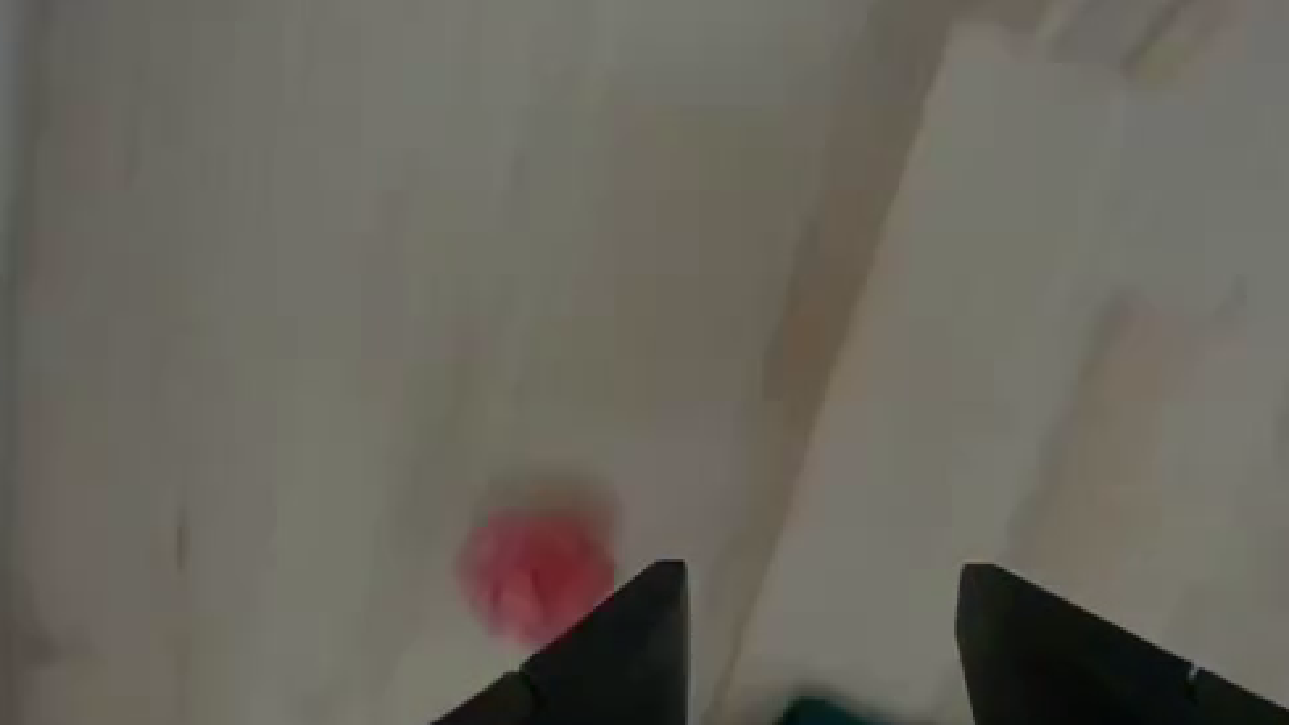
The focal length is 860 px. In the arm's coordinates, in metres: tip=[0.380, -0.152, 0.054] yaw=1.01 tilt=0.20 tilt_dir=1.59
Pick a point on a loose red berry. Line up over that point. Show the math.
Loose red berry: at (531, 570)
Going straight down, the gripper lands at: (749, 487)
Gap right in the image ≈ -0.042 m
Gap up in the image ≈ -0.016 m
Image right, in the arm's axes = (cos(yaw), sin(yaw)) = (cos(1.01), sin(1.01)) = (0.532, 0.847)
Image up, in the arm's axes = (-sin(yaw), cos(yaw)) = (-0.847, 0.532)
Move = gap right × image right + gap up × image up = -0.042 × (0.532, 0.847) + (-0.016) × (-0.847, 0.532) = (-0.009, -0.044) m
Goal = tip + move = (0.380, -0.152) + (-0.009, -0.044) = (0.371, -0.196) m
Distance to move = √((-0.009)² + (-0.044)²) = 0.045 m
Lined up before the move (within 0.02 m)? 0.045 ≥ 0.02, so no
